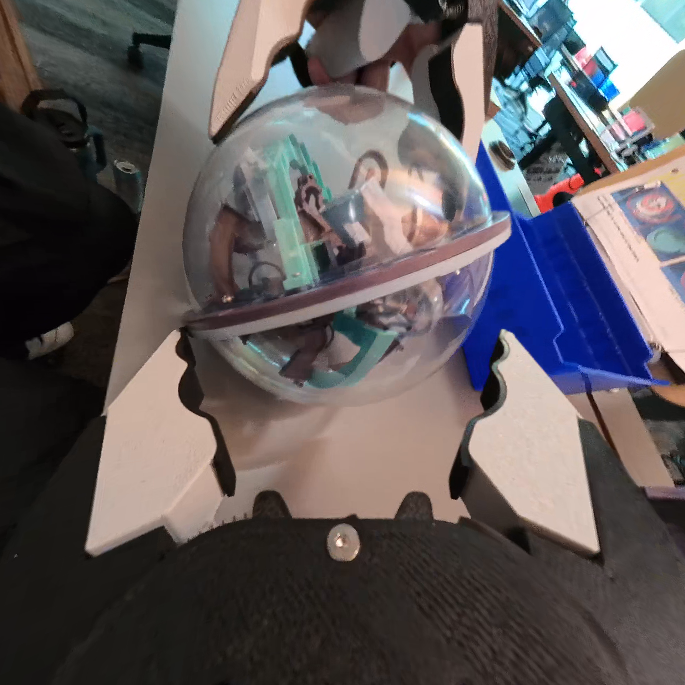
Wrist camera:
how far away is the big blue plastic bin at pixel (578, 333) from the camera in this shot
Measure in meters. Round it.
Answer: ~0.39 meters
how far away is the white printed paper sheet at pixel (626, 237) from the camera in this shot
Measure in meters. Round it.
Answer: ~0.39 meters
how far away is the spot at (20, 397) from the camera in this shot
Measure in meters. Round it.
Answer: ~0.22 meters
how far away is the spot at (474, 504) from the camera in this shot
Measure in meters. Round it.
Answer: ~0.07 meters
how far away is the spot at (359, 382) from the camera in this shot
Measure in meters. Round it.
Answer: ~0.12 meters
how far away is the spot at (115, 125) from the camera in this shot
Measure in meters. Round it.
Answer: ~1.02 meters
